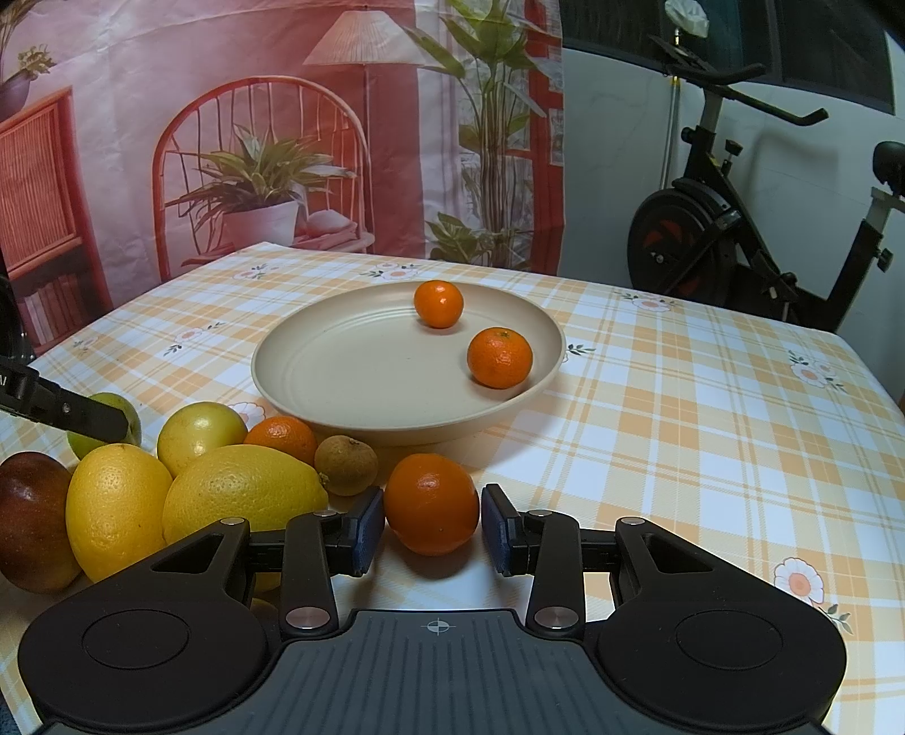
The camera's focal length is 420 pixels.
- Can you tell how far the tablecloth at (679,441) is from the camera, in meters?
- 0.201 meters
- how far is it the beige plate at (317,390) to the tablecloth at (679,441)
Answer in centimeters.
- 21.3 centimeters
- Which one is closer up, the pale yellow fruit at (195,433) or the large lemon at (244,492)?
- The large lemon
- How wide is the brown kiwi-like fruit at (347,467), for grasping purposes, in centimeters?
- 2.8 centimeters
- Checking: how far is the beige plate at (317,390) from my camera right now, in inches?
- 10.0 inches
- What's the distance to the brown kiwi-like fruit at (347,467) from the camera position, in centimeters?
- 17.4 centimeters
